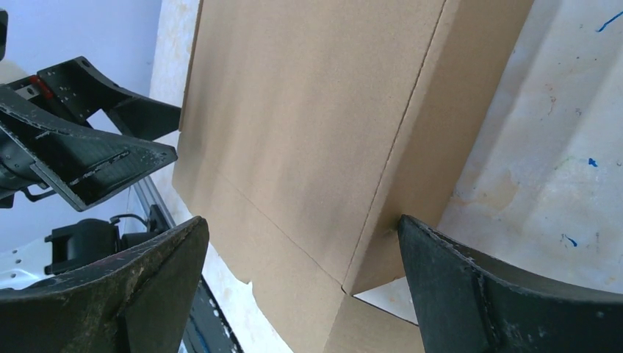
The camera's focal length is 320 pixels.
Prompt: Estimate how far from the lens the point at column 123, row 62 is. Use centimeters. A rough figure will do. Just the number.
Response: 64

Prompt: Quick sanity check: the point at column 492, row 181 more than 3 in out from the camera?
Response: yes

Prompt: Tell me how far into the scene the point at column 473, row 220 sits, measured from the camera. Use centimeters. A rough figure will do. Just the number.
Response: 17

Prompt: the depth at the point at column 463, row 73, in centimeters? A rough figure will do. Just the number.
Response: 13

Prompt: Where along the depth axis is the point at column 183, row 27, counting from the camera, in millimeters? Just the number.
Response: 510

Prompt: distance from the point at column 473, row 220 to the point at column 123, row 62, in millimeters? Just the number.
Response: 709

